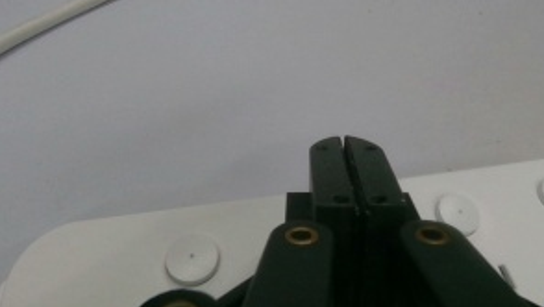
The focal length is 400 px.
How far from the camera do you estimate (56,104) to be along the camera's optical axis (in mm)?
180

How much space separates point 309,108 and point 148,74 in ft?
0.257

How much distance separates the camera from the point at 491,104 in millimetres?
204

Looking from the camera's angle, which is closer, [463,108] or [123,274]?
[123,274]

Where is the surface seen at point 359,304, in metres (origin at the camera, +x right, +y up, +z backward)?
(0.017, -0.029, -0.078)

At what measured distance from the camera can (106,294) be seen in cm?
10.5

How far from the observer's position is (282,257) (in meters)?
0.065

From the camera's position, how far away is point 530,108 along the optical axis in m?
0.204

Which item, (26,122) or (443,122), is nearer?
(26,122)

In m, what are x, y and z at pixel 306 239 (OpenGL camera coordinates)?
(0.006, -0.015, -0.072)

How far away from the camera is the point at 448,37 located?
0.235 metres

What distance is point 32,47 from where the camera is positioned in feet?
0.653

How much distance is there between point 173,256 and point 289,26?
15.8 centimetres

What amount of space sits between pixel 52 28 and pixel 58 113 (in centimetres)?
5.9

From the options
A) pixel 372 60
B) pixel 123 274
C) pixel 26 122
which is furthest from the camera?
pixel 372 60

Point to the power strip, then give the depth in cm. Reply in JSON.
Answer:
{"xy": [504, 232], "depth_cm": 12.4}

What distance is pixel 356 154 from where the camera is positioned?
9.3cm

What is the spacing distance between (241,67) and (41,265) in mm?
128
